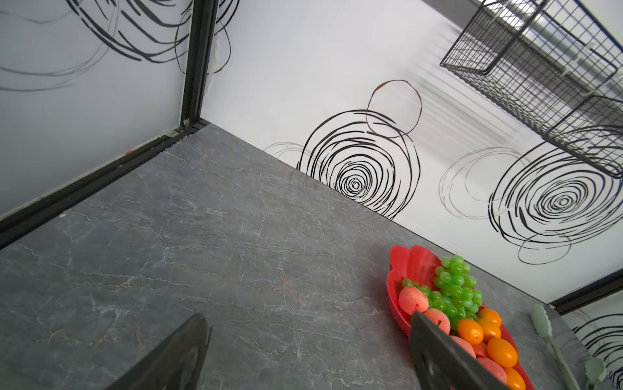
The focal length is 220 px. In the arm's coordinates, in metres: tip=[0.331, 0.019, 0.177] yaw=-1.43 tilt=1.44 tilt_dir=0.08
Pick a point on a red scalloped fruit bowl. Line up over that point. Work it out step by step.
Red scalloped fruit bowl: pixel (414, 263)
Spot straight below the gripper: below the image
Offset right in the image ≈ 0.292 m
Offset up in the image ≈ 0.230 m
Image right, in the arm's axes = (cos(yaw), sin(yaw)) = (cos(-1.43), sin(-1.43)) = (0.140, -0.990)
Image up, in the arm's axes = (-sin(yaw), cos(yaw)) = (0.990, 0.140)
Move = offset right * image right + offset up * image up = 0.292 * (0.140, -0.990) + 0.230 * (0.990, 0.140) = (0.269, -0.257) m
New position = tip + move = (0.331, 0.019) + (0.269, -0.257) = (0.600, -0.238) m
Distance to move = sqrt(0.269^2 + (-0.257)^2) = 0.372 m
Lined up already (within 0.02 m)? 0.372 >= 0.02, so no
